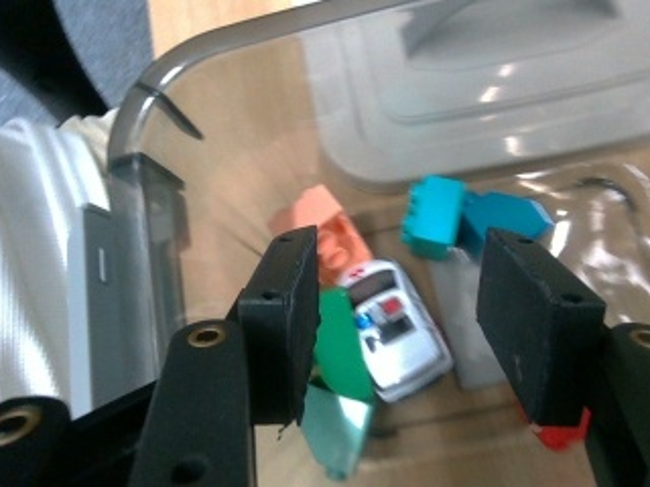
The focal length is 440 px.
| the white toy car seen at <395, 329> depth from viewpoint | 18 centimeters |
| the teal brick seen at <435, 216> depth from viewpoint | 20 centimeters |
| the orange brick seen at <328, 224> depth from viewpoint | 19 centimeters |
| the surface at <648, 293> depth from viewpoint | 21 centimeters |
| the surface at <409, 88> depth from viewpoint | 25 centimeters |
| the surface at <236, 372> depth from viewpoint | 6 centimeters |
